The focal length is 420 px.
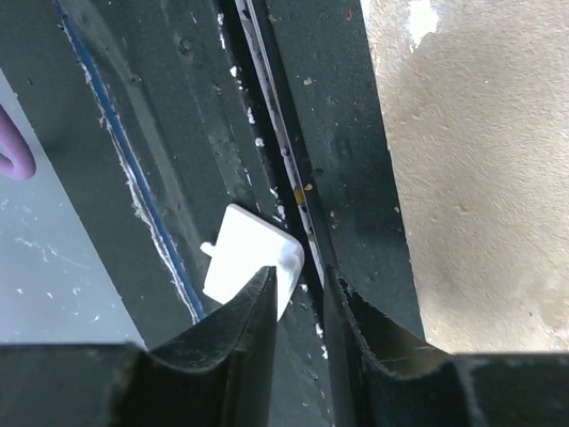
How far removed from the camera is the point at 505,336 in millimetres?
132

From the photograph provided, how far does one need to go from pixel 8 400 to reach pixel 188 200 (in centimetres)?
13.4

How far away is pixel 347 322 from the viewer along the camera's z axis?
0.090m

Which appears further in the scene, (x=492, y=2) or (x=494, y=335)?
(x=494, y=335)

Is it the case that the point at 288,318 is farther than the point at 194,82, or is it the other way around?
the point at 288,318

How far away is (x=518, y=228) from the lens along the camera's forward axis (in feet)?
0.374

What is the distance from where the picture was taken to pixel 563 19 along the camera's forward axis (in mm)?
89

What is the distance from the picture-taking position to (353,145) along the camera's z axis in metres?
0.127

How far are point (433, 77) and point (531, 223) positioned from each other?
0.048 meters

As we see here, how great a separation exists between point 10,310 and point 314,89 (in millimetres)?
272

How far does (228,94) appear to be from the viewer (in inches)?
5.33

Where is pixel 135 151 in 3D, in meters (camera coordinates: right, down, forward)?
(-0.057, -0.024, 0.163)

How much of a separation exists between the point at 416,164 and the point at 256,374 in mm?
73

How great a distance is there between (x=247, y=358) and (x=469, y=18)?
3.55 inches

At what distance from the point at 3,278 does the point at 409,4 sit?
0.281 metres

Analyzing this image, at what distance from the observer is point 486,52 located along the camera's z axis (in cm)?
9.9

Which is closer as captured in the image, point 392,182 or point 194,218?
point 392,182

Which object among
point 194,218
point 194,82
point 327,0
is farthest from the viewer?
point 194,218

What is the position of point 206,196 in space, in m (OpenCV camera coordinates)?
(-0.029, -0.006, 0.160)

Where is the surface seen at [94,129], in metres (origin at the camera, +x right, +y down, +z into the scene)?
(-0.074, -0.032, 0.166)

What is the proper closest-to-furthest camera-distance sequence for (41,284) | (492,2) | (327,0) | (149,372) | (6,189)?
(149,372)
(492,2)
(327,0)
(6,189)
(41,284)

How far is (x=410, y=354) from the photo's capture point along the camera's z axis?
2.81 inches

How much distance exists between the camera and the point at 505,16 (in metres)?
0.094
